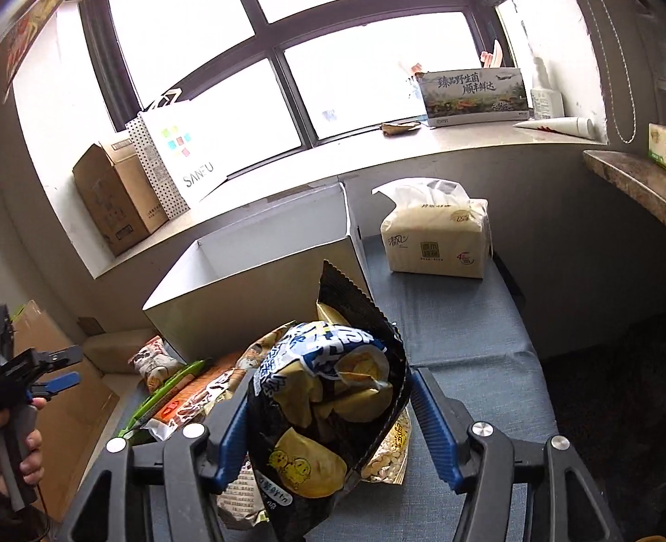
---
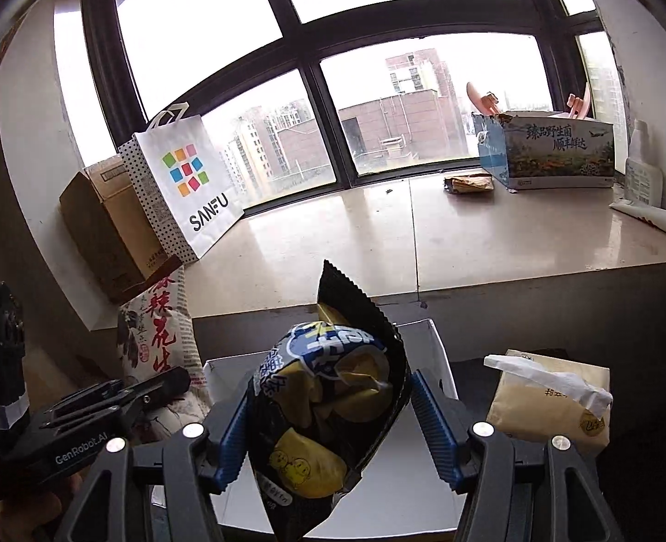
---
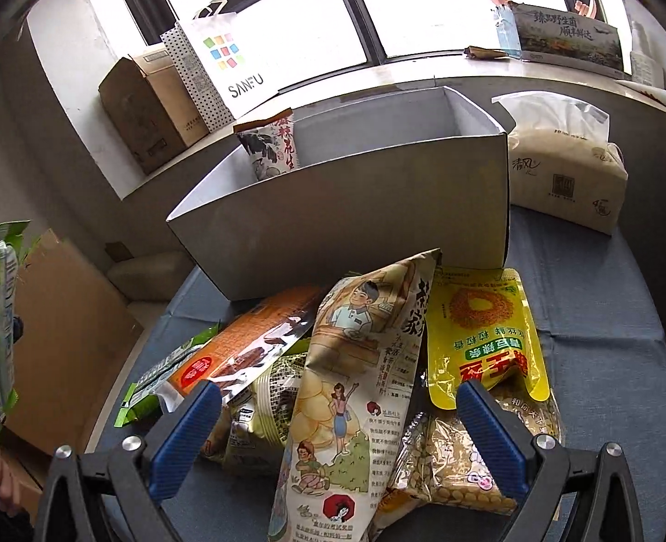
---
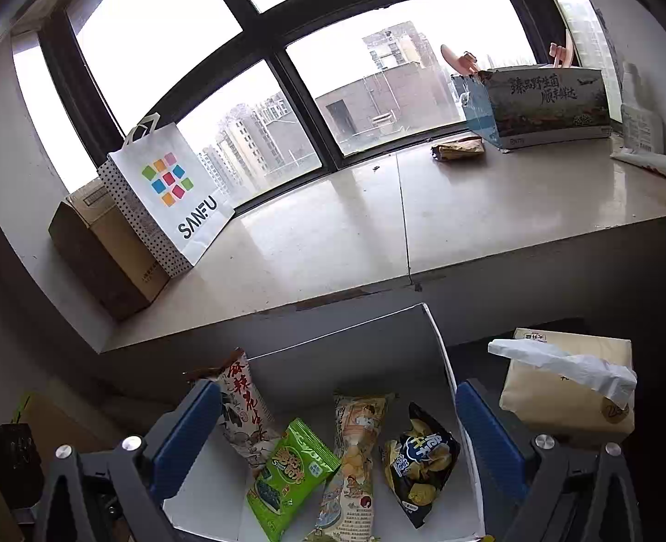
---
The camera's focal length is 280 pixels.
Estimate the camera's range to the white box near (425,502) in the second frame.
204 mm
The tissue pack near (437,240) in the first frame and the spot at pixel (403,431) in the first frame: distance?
227 mm
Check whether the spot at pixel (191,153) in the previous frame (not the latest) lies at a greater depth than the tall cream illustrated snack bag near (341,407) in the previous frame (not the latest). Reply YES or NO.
YES
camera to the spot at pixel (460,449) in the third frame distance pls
109 mm
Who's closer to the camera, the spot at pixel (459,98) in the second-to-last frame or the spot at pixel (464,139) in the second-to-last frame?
the spot at pixel (464,139) in the second-to-last frame
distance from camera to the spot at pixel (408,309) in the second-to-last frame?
130 mm
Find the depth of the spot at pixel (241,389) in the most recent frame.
280 mm
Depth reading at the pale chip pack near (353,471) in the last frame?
208 mm
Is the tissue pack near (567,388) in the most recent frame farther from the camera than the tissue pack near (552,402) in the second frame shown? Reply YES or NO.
NO
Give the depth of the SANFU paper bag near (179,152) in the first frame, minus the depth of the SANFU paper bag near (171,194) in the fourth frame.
148 mm
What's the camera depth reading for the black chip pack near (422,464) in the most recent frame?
196 mm
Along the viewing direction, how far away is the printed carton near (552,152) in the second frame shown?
411 mm
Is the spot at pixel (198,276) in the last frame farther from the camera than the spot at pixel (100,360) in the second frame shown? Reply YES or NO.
NO
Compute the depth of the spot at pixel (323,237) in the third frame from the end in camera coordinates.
538 mm
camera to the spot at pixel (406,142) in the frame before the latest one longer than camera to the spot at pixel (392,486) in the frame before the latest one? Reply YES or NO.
YES
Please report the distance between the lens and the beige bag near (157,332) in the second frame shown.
165 mm
